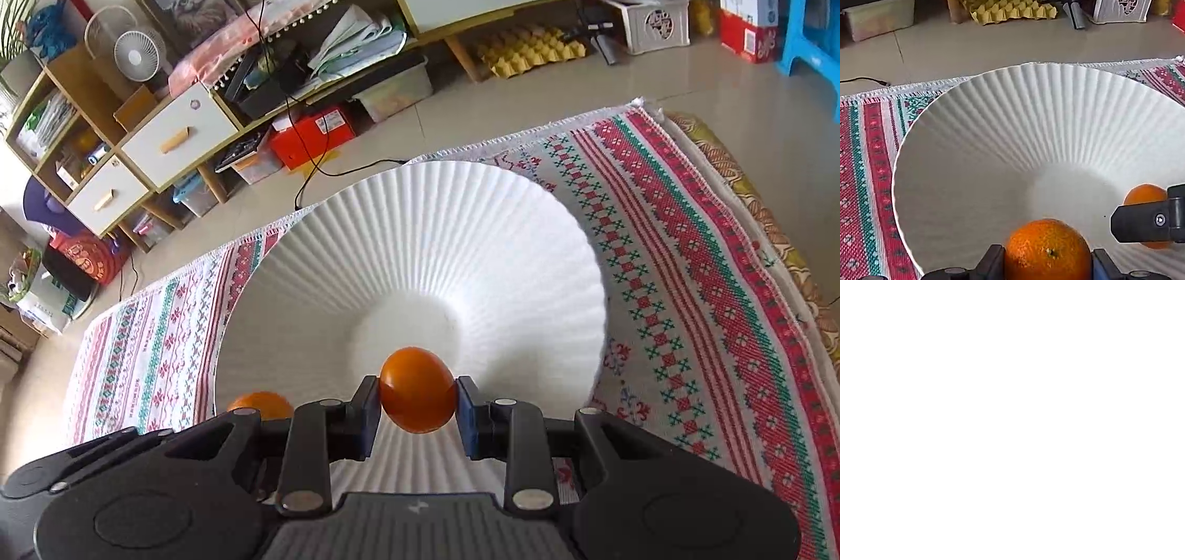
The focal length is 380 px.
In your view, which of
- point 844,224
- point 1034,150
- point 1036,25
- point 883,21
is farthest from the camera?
point 1036,25

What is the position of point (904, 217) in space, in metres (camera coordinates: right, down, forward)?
(-0.052, 0.037, 0.174)

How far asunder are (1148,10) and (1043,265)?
55.63 inches

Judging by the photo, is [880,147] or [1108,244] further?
[880,147]

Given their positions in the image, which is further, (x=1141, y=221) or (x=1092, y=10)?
(x=1092, y=10)

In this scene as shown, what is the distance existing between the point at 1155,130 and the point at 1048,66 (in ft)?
0.303

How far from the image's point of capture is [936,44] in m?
1.024

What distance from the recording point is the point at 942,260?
16.5 cm

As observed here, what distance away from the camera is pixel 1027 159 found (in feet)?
0.813

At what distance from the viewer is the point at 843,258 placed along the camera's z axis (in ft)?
0.618

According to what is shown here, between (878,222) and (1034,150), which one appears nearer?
(878,222)

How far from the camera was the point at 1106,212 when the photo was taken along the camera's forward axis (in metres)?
0.231

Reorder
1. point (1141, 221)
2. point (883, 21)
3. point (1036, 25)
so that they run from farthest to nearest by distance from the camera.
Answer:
point (1036, 25), point (883, 21), point (1141, 221)

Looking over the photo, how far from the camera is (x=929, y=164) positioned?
0.209 metres

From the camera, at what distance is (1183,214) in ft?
0.351

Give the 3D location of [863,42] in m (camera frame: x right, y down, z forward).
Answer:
(-0.433, -0.286, 1.011)

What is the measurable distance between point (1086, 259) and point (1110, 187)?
117mm

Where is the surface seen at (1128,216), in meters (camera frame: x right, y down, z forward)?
(0.054, 0.035, 0.166)

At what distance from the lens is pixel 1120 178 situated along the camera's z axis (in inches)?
9.75

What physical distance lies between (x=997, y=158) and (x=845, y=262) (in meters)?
0.113

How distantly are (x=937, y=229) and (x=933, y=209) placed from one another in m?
0.013

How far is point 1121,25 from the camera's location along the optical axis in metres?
1.248

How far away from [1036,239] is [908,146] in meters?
0.104
